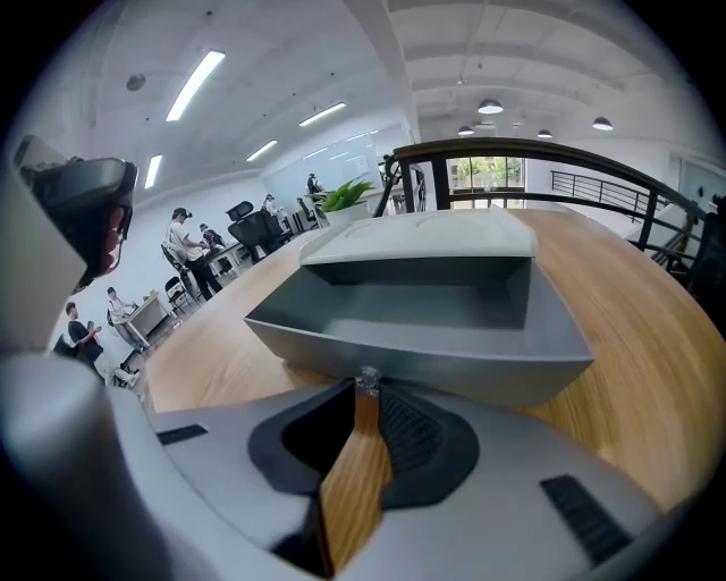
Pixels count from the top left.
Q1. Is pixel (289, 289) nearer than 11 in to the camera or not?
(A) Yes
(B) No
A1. (A) Yes

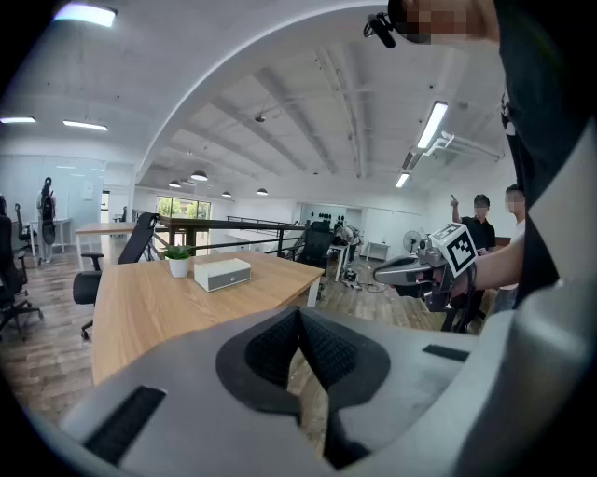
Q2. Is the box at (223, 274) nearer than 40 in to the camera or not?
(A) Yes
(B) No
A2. (A) Yes

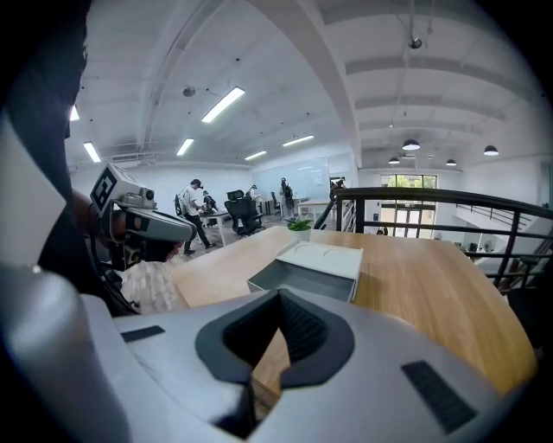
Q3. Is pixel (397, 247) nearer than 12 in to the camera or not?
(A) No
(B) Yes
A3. (A) No

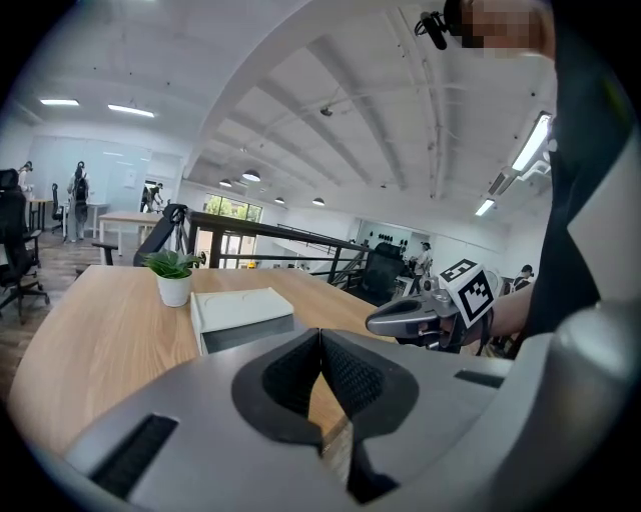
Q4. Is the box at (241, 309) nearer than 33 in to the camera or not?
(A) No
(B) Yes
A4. (B) Yes

